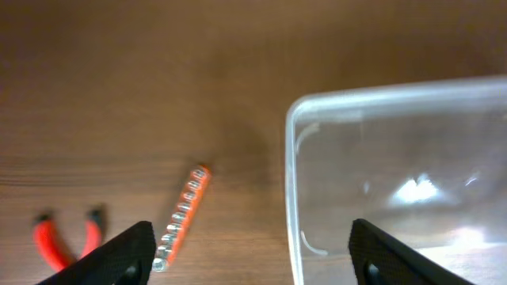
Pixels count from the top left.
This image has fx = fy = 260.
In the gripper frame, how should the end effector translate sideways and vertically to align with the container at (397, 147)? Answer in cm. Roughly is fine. right 16 centimetres, down 6 centimetres
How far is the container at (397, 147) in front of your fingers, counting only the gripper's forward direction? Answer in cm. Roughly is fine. roughly 19 centimetres
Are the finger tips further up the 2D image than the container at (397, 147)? no
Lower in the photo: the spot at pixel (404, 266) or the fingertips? the spot at pixel (404, 266)
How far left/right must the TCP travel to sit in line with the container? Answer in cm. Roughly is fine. right 16 centimetres
